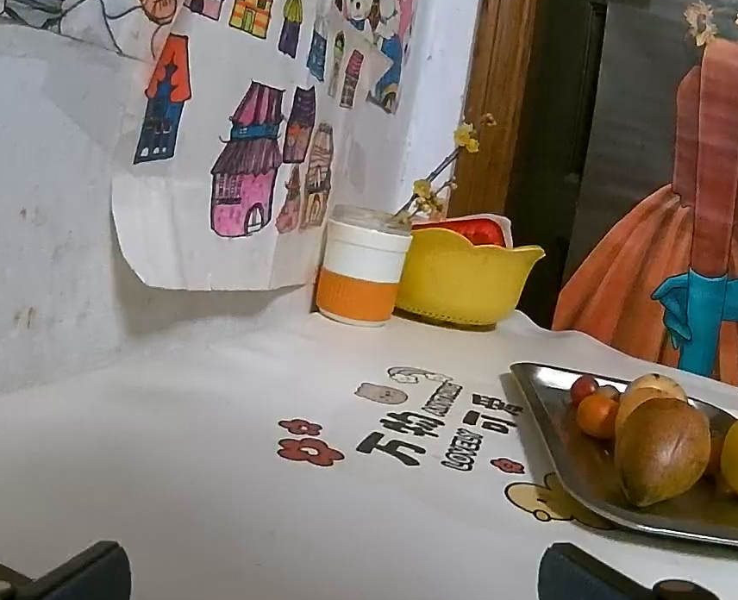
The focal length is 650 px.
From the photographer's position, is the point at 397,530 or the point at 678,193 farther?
the point at 678,193

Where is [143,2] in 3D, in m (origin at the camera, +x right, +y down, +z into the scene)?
(-0.119, -0.167, 0.308)

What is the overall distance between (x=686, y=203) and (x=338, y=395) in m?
0.847

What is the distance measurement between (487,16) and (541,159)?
29.0 cm

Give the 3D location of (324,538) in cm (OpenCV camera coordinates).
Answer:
(-1.5, 8.3, 21.2)

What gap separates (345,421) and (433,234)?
1.118ft

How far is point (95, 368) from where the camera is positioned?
33.4 cm

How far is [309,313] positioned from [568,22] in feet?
2.438

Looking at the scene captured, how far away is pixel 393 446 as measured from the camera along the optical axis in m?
0.318

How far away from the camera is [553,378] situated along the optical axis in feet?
1.702

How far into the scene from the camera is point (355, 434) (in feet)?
1.059

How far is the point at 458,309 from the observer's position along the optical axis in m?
0.682

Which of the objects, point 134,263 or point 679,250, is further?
point 679,250

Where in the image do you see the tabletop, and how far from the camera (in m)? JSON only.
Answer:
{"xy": [173, 485], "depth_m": 0.225}

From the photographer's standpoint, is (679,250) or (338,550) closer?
(338,550)

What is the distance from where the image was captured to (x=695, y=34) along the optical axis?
94.5 centimetres

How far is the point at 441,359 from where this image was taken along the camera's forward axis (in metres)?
0.538

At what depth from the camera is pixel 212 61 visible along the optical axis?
37.7 cm
